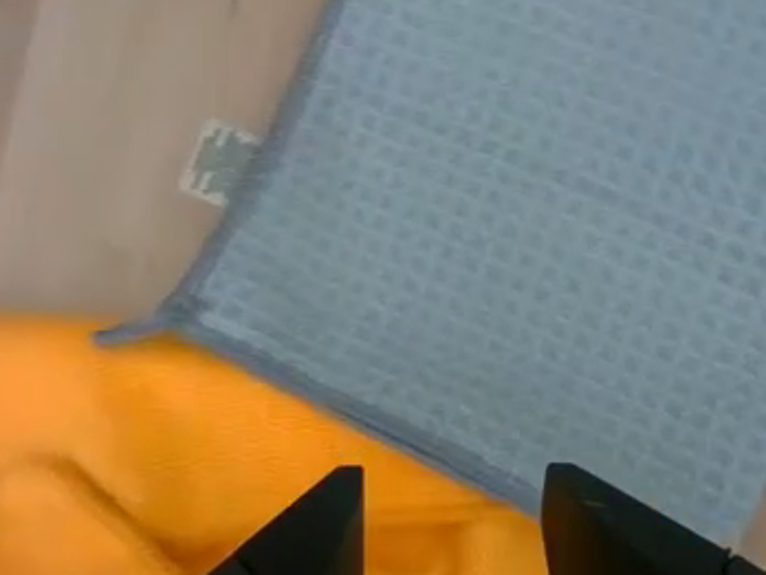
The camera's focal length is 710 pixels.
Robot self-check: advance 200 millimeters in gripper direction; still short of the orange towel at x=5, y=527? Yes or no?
no
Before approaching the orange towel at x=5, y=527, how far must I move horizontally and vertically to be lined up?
132 millimeters left, then 66 millimeters down
